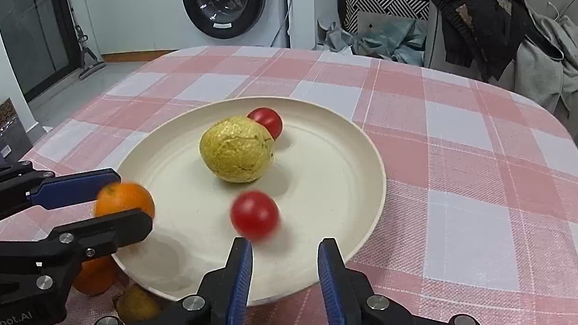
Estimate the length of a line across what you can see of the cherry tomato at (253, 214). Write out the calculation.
Real size ≈ 2.9 cm
Edges: (234, 201), (275, 230)
Size in pixels = sqrt((275 - 234)^2 + (230 - 201)^2) = 50 px
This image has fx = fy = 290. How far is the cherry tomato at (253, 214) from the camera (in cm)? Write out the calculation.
Depth = focal length * real size / size in pixels = 290 * 2.9 / 50 = 16.8 cm
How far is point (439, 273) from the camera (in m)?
0.152
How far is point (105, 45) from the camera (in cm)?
202.6
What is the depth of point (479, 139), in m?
0.246
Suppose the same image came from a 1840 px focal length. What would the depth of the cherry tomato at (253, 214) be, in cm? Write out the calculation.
Depth = focal length * real size / size in pixels = 1840 * 2.9 / 50 = 106.7 cm
